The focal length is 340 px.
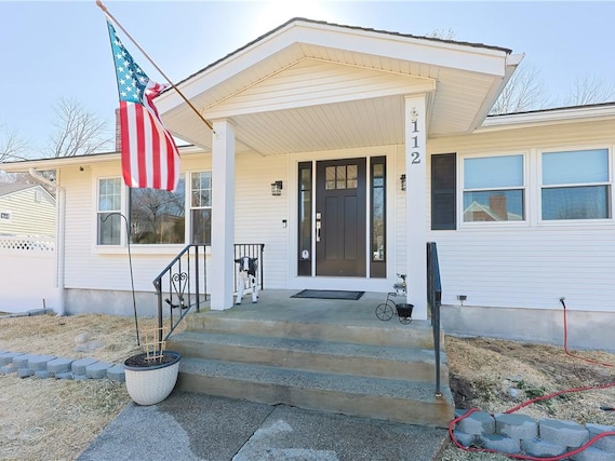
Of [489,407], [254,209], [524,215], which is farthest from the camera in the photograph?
[254,209]

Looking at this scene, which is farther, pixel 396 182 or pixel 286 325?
pixel 396 182

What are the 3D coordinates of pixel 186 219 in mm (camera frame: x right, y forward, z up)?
(-2223, 6271, 200)

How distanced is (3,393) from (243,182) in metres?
4.07

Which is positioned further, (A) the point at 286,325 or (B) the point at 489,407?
(A) the point at 286,325

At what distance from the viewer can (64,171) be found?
7.10 m

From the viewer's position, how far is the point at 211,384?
3.05 m

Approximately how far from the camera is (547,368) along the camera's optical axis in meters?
3.62

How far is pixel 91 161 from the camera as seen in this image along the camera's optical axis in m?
6.42

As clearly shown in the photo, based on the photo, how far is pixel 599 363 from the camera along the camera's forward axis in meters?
3.84

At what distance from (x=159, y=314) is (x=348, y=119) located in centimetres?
313

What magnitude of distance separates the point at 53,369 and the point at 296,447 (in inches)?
129

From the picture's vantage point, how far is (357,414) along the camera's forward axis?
8.59 ft

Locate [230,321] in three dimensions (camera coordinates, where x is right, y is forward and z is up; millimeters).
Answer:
(-814, 3614, -966)

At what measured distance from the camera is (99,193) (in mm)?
6868

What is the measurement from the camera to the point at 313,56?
373 cm

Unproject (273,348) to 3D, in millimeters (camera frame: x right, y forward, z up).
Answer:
(-311, 3168, -1103)

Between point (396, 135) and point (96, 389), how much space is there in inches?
186

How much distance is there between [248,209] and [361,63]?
3257 mm

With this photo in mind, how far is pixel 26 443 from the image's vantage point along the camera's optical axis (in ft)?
8.72

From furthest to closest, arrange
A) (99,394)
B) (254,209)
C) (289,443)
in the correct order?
(254,209)
(99,394)
(289,443)

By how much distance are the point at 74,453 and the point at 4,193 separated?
16.3 metres

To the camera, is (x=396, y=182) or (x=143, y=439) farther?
(x=396, y=182)
